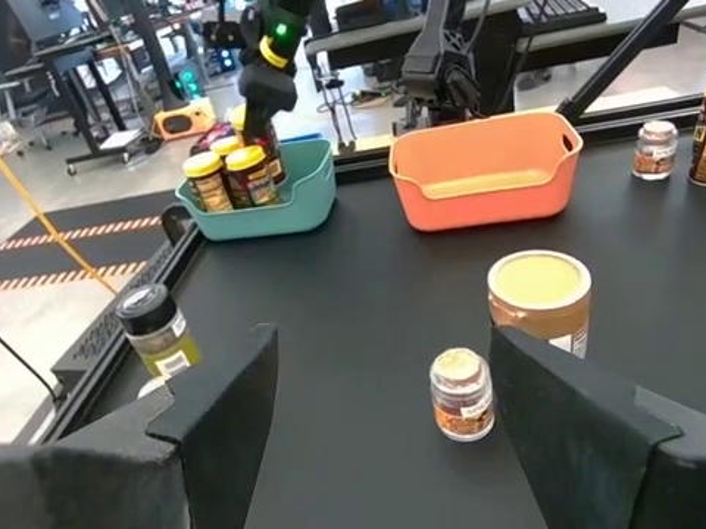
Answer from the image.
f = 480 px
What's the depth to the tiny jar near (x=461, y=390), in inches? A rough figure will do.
The distance from the camera to the tiny jar near (x=461, y=390) is 12 inches.
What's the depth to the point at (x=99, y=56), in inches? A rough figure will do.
The distance from the camera to the point at (x=99, y=56) is 145 inches.
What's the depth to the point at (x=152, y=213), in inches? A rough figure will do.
The distance from the camera to the point at (x=152, y=213) is 118 inches.
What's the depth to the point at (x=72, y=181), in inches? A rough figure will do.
The distance from the camera to the point at (x=72, y=181) is 153 inches.
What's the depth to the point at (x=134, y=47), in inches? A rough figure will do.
The distance from the camera to the point at (x=134, y=47) is 154 inches.
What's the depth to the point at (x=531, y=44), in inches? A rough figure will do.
The distance from the camera to the point at (x=531, y=44) is 37 inches.
